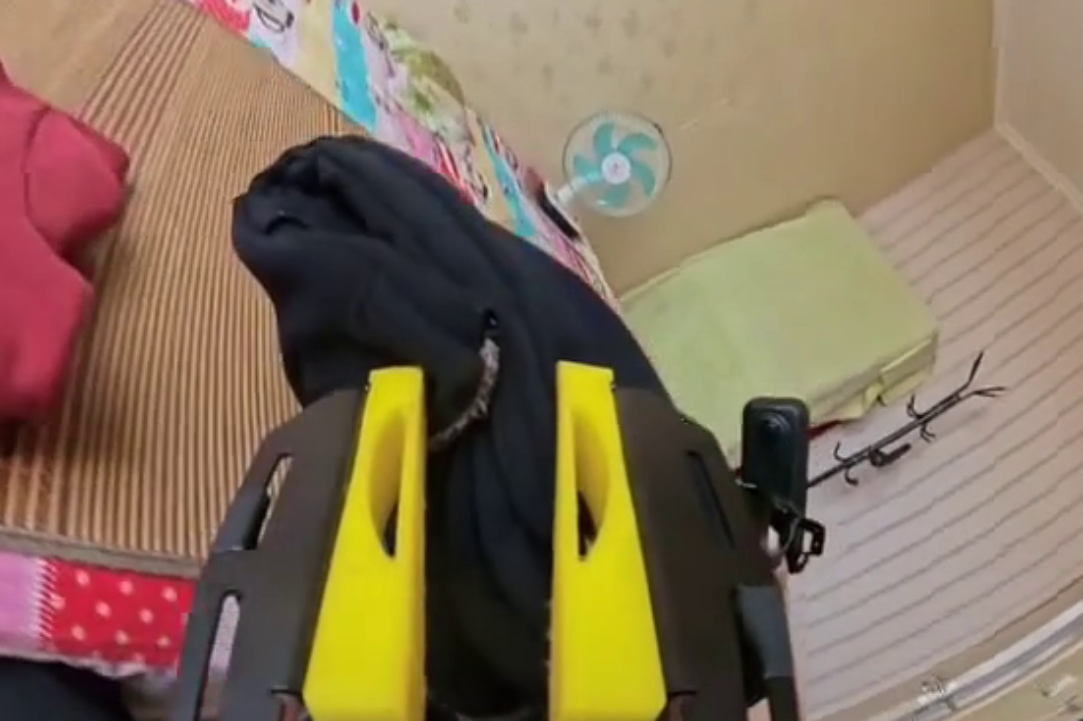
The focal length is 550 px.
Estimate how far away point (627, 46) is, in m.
1.70
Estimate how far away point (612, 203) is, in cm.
188.4
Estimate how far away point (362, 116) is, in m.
1.01
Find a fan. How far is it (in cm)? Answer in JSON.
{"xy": [620, 162], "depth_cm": 178.7}
